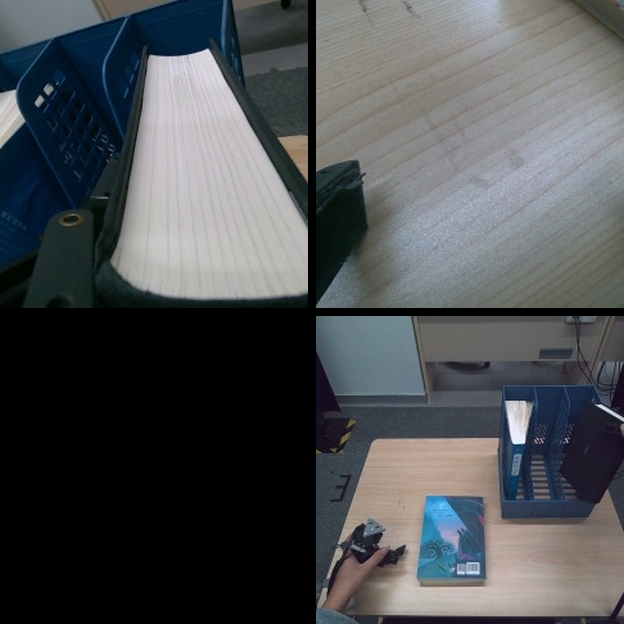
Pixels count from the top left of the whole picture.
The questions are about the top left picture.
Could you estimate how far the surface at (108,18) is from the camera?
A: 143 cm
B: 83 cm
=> A
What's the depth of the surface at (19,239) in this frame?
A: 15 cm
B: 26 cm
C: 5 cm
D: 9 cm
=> B
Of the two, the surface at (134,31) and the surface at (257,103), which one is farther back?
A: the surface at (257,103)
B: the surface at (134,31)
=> A
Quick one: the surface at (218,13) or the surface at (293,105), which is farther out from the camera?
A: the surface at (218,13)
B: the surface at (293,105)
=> B
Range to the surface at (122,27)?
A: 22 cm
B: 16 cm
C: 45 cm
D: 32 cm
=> A
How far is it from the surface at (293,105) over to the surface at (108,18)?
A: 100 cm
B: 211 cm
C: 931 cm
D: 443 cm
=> A
